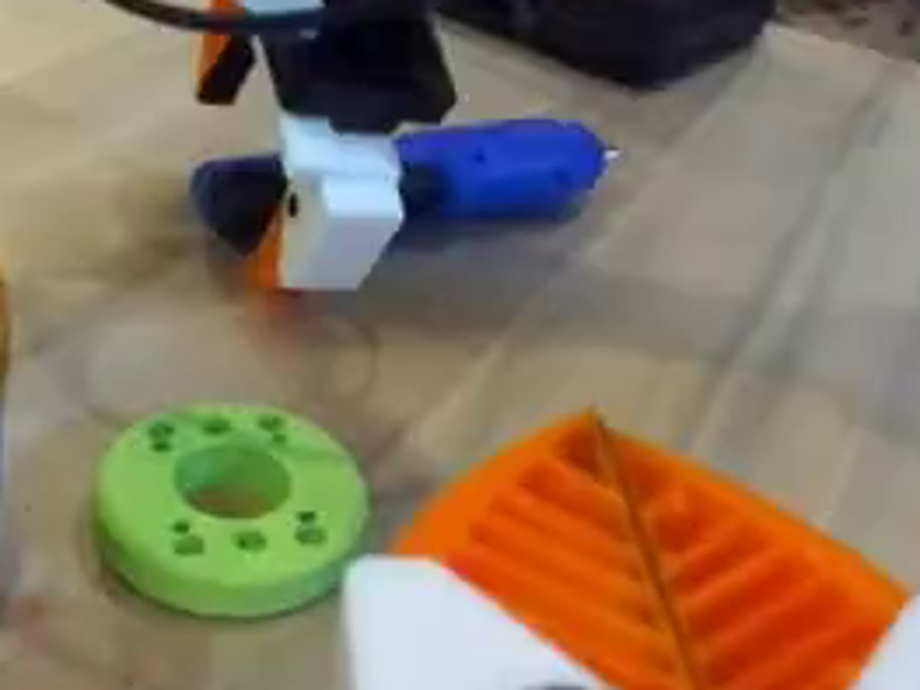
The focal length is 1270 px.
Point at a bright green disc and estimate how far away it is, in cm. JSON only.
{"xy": [236, 502], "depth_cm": 42.6}
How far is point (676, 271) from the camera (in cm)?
60.3
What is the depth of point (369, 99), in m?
0.465
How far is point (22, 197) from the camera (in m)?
0.594
